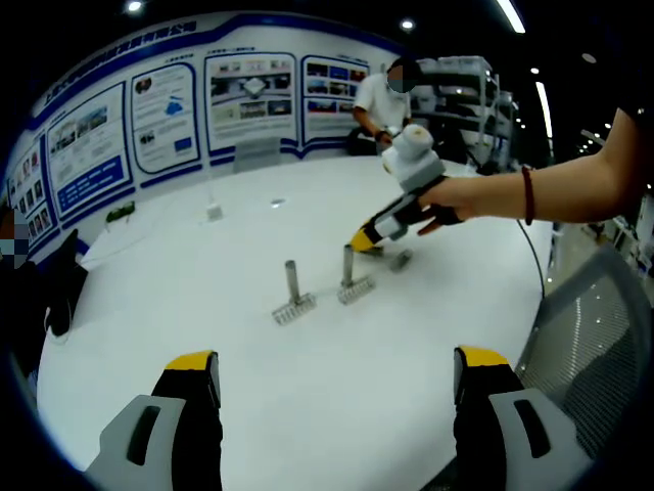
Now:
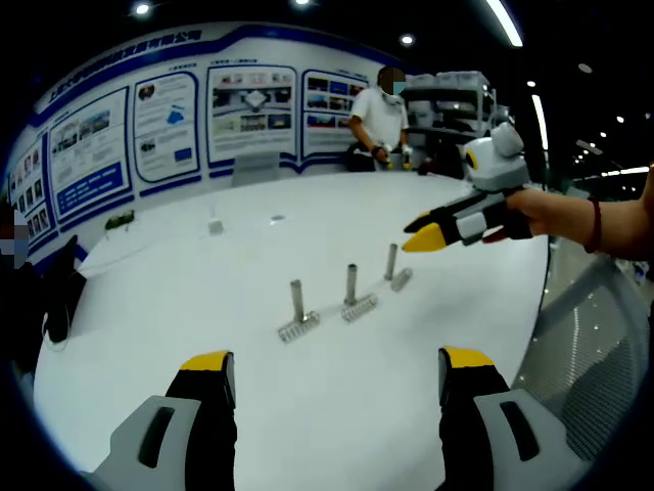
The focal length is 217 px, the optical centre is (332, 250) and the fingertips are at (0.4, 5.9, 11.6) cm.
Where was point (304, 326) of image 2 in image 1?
[300, 308]
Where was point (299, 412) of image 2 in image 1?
[293, 397]
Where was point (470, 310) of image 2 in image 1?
[470, 293]
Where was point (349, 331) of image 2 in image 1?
[346, 314]
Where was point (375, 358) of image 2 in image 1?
[372, 342]
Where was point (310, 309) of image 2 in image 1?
[305, 291]
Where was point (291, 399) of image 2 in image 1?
[285, 383]
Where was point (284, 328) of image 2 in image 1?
[279, 311]
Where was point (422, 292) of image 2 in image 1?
[421, 273]
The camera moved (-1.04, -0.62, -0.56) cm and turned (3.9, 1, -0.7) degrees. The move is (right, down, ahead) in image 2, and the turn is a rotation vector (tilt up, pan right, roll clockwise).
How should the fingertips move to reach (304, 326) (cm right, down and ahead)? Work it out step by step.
Match in image 1: (300, 308)
Lens distortion: small
Without the rotation = (300, 308) rotated by (-3.9, -1, 0.7) degrees = (295, 324)
Shift in x = 295 − 304 = -9 px, too small to triangulate
Depth ≈ 24.7 cm
Right of the camera ≈ -3.3 cm
Down from the camera ≈ 9.0 cm
From the fingertips = (right, down, depth) − fingertips = (-3.3, 9.0, 24.7) − (0.4, 5.9, 11.6) = (-3.7, 3.1, 13.1) cm
Between the fingers? no
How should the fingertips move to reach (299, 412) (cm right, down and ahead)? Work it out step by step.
Match in image 1: (293, 397)
Lens distortion: too large to triangulate
Depth ≈ 15.1 cm
Right of the camera ≈ -2.9 cm
Down from the camera ≈ 14.3 cm
From the fingertips = (right, down, depth) − fingertips = (-2.9, 14.3, 15.1) − (0.4, 5.9, 11.6) = (-3.3, 8.4, 3.5) cm
Between the fingers? no
